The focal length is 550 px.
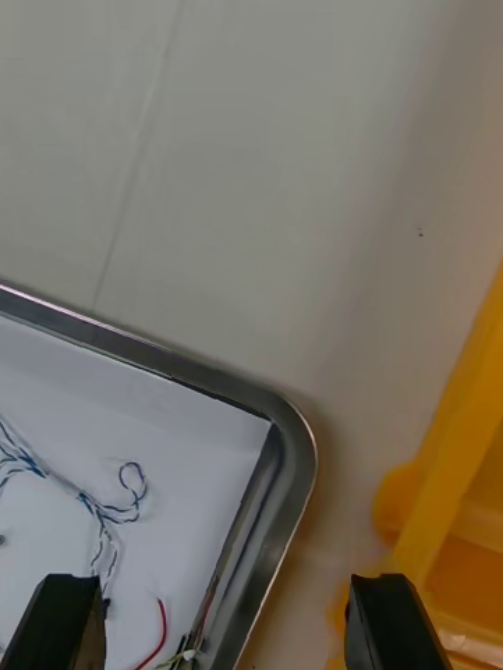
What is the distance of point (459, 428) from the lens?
0.209 m

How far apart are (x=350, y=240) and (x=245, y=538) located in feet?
0.516

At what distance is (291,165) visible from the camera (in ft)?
0.855

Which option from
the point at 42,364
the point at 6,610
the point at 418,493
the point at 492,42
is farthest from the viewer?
the point at 6,610

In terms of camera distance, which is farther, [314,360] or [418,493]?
[314,360]

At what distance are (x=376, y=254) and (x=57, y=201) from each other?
0.159 m

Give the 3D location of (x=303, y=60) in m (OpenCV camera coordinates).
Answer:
(0.024, -0.127, 0.252)

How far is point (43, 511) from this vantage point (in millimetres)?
294

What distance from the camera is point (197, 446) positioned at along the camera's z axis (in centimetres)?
28.3

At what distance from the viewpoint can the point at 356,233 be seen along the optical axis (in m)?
0.265

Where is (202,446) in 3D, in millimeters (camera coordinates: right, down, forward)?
(-25, 57, 283)

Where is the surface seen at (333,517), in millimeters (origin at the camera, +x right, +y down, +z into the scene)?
(43, 95, 290)

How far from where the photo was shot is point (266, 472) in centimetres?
27.7

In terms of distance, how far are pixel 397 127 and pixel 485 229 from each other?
2.48 inches

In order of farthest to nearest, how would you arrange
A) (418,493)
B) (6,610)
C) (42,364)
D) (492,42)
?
1. (6,610)
2. (42,364)
3. (492,42)
4. (418,493)

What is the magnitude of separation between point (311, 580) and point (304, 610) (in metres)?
0.019

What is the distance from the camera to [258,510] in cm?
27.8

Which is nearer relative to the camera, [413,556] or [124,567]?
[413,556]

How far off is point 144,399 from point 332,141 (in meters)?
0.156

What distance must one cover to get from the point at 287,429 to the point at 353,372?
0.148ft

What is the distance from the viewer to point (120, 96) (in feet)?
0.848

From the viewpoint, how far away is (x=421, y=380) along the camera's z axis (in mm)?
275

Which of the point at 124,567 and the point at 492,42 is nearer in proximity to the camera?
the point at 492,42
